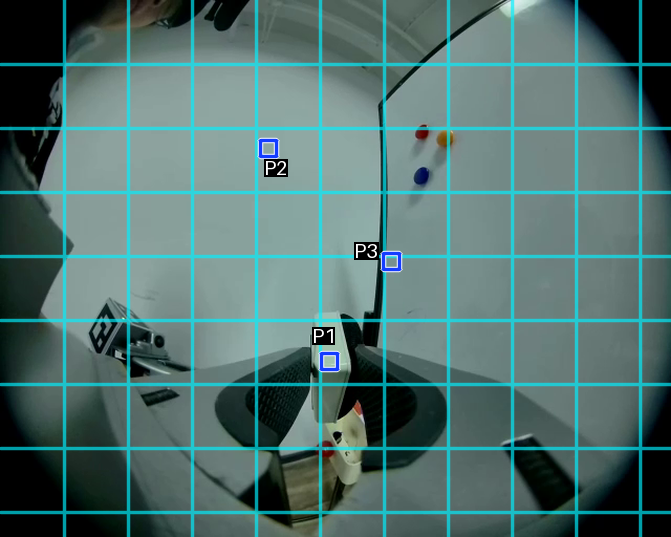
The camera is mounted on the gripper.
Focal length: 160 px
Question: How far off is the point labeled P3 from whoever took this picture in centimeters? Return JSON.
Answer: {"estimate_cm": 27.5}

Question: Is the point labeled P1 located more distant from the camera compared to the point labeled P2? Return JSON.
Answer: {"estimate": false}

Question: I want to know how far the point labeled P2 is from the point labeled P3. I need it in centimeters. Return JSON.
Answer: {"estimate_cm": 78.4}

